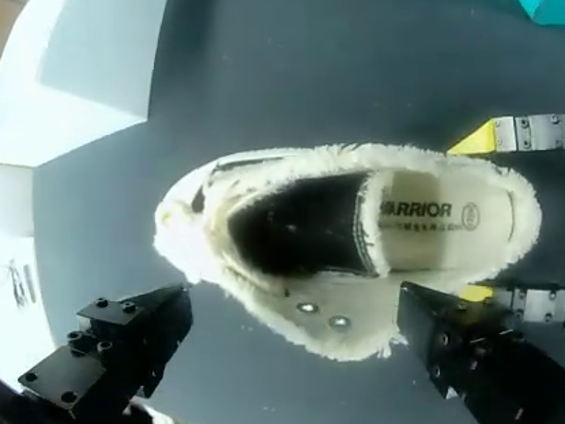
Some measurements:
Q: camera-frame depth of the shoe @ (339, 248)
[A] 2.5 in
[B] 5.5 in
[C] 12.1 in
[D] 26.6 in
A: B
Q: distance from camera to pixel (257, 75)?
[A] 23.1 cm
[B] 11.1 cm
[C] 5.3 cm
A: A
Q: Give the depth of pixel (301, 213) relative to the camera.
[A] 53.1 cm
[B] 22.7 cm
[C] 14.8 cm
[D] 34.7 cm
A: C
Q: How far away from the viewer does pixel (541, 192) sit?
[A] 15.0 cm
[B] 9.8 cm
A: A
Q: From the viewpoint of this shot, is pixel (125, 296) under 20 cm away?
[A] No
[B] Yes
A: A
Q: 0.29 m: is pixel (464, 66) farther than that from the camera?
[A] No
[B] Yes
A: A
